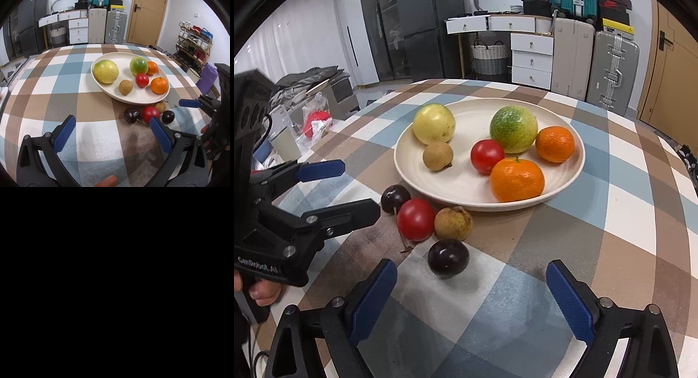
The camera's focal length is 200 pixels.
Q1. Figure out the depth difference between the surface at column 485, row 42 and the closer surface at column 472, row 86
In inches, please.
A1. Approximately 50.2 inches.

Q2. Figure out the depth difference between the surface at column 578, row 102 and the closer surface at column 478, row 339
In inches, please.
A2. Approximately 8.8 inches.

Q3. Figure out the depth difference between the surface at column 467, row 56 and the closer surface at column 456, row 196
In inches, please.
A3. Approximately 61.6 inches.

